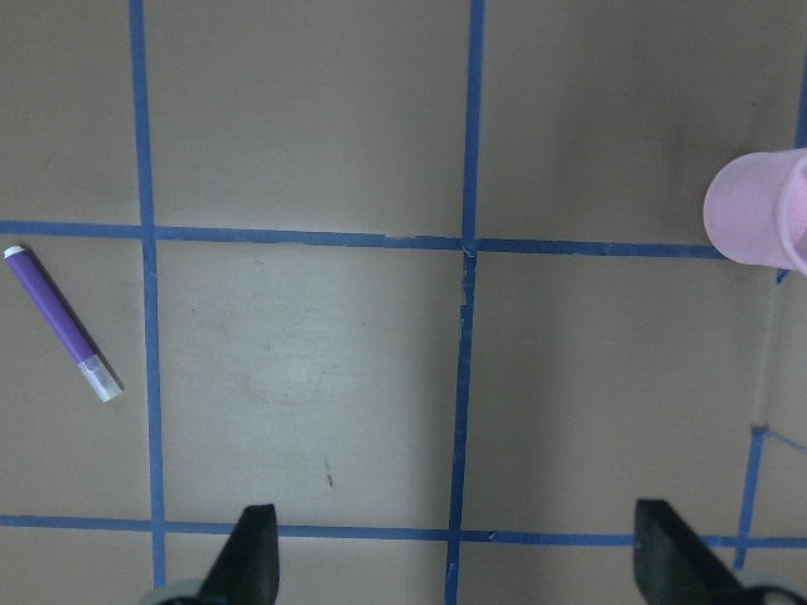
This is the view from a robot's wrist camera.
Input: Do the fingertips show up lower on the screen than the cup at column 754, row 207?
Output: Yes.
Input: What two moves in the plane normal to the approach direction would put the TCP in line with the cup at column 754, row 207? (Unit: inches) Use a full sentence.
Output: The move is 8.1 inches to the right and 3.7 inches up.
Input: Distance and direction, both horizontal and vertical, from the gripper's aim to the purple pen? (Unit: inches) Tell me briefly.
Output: Approximately 11.3 inches to the left and 1.4 inches up.
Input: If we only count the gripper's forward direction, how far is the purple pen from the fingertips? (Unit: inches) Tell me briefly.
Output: Estimated 11.0 inches.
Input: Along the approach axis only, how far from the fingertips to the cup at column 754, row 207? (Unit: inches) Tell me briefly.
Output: Around 8.8 inches forward.
